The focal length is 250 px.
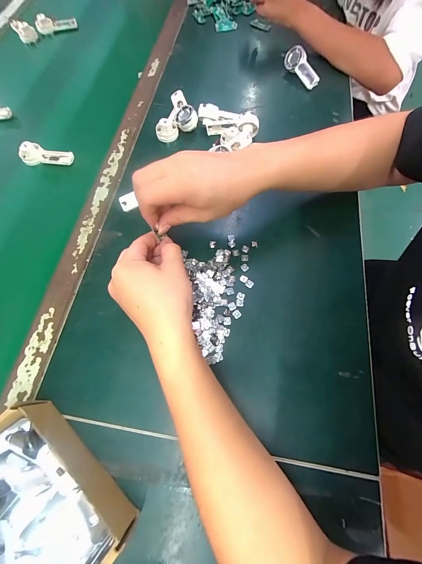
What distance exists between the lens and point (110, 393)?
299 millimetres

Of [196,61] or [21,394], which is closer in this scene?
[21,394]

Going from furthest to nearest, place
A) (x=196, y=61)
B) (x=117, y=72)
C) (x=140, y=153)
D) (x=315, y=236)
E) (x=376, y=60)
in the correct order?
(x=117, y=72) > (x=196, y=61) > (x=376, y=60) > (x=140, y=153) > (x=315, y=236)

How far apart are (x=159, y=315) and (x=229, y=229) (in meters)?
0.20

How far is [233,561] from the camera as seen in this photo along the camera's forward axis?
190mm

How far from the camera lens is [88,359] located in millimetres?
320

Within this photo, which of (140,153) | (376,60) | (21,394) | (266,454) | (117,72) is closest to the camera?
(266,454)

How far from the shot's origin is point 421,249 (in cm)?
26.3

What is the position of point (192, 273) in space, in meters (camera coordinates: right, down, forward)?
(-0.026, -0.013, 0.362)

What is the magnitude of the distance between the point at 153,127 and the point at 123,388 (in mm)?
444

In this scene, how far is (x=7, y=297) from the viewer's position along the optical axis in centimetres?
44.1

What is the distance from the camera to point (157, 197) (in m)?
0.27

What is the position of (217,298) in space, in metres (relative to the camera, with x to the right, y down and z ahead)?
(0.009, 0.022, 0.349)

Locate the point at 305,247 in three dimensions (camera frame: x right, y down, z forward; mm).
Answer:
(143, -53, 379)

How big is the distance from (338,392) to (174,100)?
21.45 inches

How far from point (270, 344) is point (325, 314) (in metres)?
0.09

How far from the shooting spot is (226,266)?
36.5 centimetres

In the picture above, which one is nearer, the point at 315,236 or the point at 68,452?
the point at 68,452

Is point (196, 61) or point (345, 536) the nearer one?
point (345, 536)

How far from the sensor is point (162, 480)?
276mm

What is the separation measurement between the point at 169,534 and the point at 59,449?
14.0cm

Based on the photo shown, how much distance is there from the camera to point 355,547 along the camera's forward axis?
0.25 metres

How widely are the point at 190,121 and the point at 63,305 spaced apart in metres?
0.37
